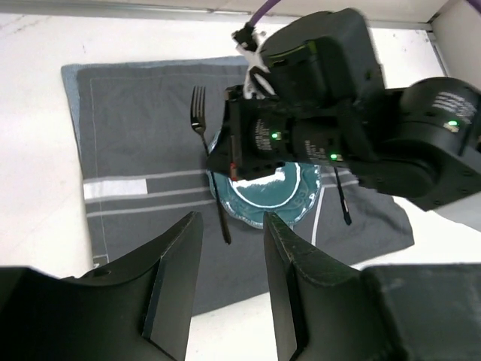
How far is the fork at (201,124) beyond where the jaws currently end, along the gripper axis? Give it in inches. That'd be 9 in.
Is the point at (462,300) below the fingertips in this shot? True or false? True.
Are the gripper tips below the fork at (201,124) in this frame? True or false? True.
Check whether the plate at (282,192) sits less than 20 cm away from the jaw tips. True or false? false
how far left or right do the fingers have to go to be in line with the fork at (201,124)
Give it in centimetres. Maybe 5 cm to the left.
